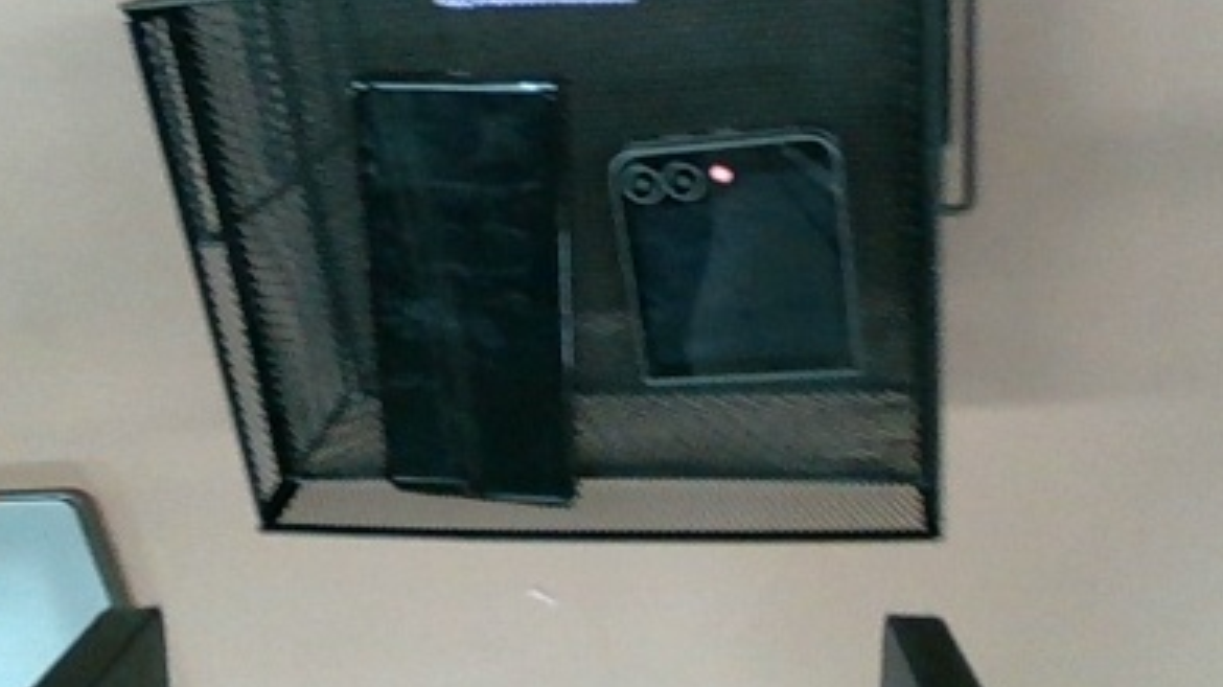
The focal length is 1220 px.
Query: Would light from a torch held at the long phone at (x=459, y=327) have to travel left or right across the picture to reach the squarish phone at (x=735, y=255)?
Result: right
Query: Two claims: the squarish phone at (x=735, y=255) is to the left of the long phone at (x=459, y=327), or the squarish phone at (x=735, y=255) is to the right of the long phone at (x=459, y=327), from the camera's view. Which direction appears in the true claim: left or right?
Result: right
